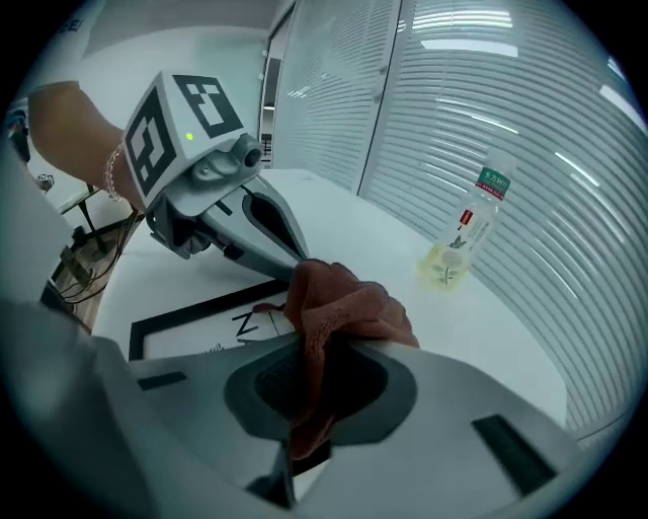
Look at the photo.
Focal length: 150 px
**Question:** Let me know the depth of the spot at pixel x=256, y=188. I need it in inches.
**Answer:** 5.4 in

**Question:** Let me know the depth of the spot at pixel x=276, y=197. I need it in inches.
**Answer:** 6.1 in

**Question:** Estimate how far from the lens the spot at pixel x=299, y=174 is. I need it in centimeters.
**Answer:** 61.6 cm

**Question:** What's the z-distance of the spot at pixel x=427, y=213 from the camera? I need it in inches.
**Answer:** 13.4 in

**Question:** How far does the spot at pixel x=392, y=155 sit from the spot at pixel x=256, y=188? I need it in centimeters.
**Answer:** 41.6 cm

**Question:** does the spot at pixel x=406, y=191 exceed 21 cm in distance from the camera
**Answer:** Yes

